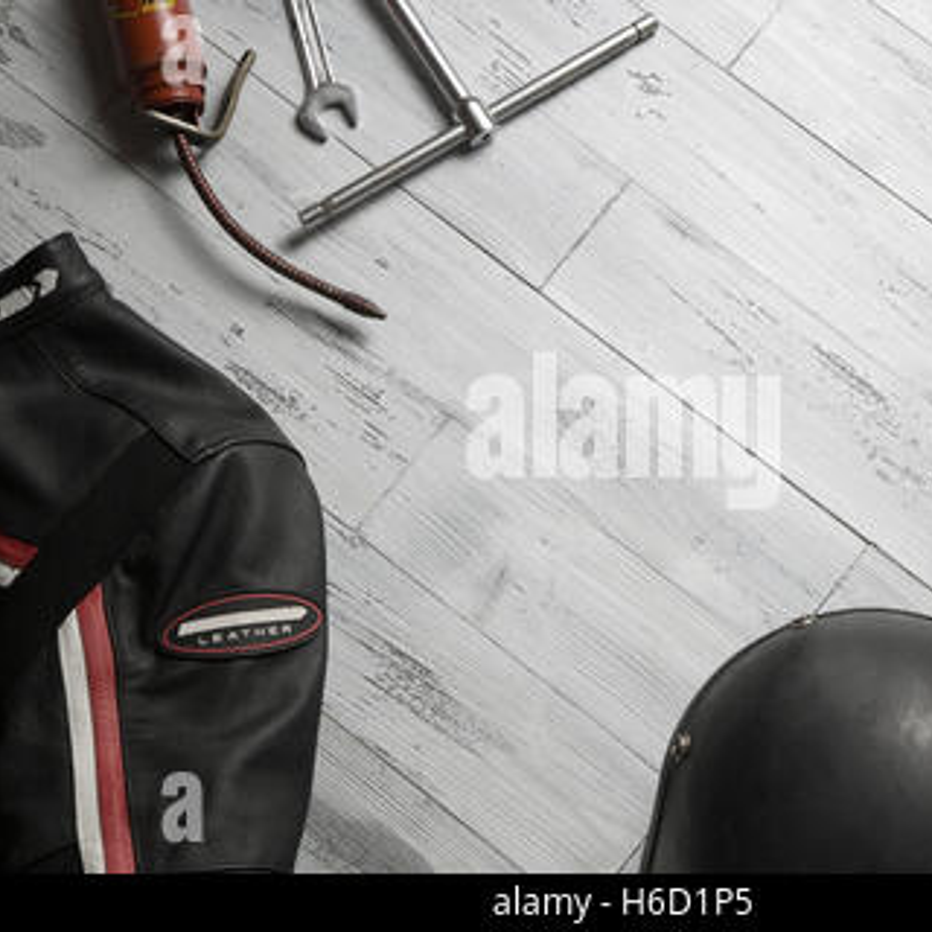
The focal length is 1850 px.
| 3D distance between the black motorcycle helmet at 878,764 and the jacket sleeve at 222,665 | 341 millimeters. |
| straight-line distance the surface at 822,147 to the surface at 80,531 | 483 millimeters. |
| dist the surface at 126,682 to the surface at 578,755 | 259 millimeters. |
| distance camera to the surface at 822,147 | 1105 millimeters. |
